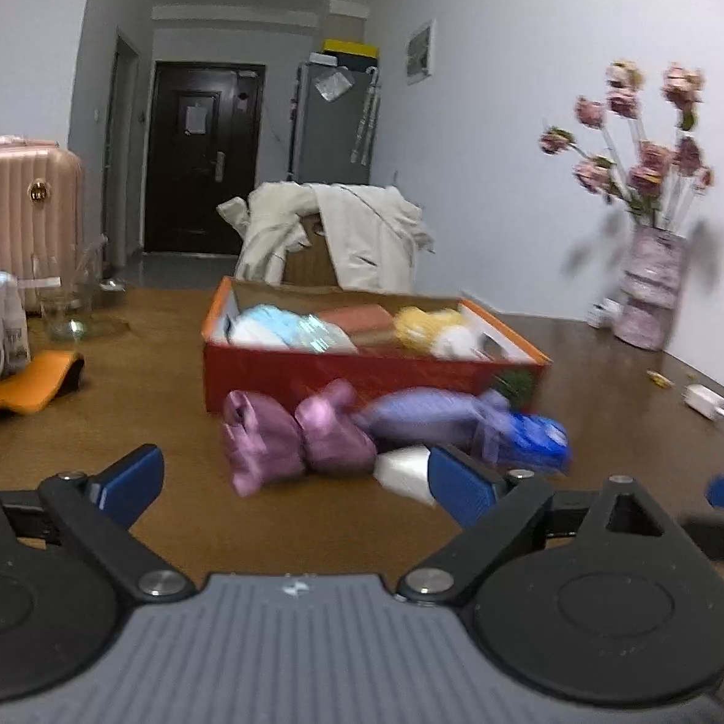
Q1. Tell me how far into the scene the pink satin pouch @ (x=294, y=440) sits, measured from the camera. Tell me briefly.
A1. Close to 31.3 centimetres.

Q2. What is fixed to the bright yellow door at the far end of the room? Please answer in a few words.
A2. The door is dark, with a paper on it.

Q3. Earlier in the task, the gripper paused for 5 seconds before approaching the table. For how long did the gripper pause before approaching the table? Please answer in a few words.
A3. For 5 seconds.

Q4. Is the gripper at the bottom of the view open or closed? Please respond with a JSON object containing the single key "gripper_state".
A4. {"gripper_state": "open"}

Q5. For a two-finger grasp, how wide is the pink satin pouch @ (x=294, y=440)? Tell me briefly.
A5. 5.3 centimetres, roughly.

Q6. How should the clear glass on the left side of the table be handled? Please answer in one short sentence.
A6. Grip it gently and keep it upright, as glass may break.

